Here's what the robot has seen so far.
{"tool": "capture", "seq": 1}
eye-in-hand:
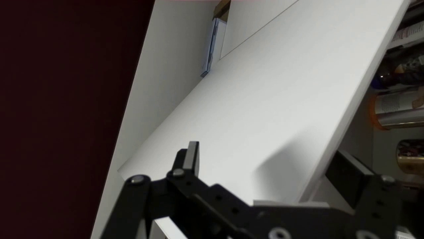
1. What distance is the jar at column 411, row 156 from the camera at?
Measured from the camera, the jar at column 411, row 156 is 0.463 m away.
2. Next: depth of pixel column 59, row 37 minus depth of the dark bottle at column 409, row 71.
The additional distance from the camera to pixel column 59, row 37, beyond the dark bottle at column 409, row 71, is 0.835 m.
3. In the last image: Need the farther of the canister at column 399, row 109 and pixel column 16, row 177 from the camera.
Of the canister at column 399, row 109 and pixel column 16, row 177, the one sitting further away is pixel column 16, row 177.
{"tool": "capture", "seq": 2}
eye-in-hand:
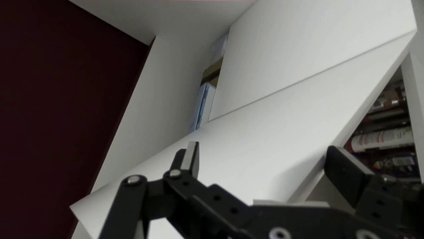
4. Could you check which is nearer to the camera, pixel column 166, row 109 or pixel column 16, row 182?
Of the two, pixel column 166, row 109 and pixel column 16, row 182, the one nearest the camera is pixel column 16, row 182.
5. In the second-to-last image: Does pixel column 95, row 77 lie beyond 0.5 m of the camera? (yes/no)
Yes
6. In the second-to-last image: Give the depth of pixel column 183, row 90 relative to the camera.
From the lens, pixel column 183, row 90 is about 1.353 m away.
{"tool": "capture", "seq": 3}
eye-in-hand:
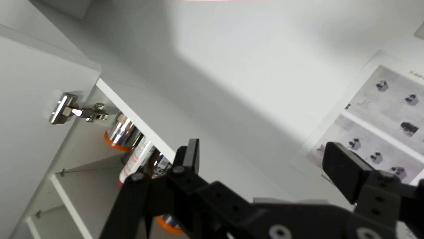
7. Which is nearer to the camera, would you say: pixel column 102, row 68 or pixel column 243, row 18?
Between pixel column 102, row 68 and pixel column 243, row 18, the one closer to the camera is pixel column 102, row 68.
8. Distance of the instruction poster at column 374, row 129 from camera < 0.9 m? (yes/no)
Yes
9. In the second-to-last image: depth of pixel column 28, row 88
The range from the camera to pixel column 28, row 88 is 1.172 m.
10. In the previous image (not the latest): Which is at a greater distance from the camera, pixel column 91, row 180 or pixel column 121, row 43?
Comparing how far pixel column 91, row 180 and pixel column 121, row 43 are from the camera, the farther is pixel column 121, row 43.
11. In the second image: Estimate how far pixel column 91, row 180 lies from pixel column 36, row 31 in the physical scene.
The Euclidean distance from pixel column 36, row 31 to pixel column 91, row 180 measures 0.875 m.
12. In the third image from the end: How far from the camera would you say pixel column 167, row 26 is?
Pixel column 167, row 26 appears at a camera distance of 1.361 m.
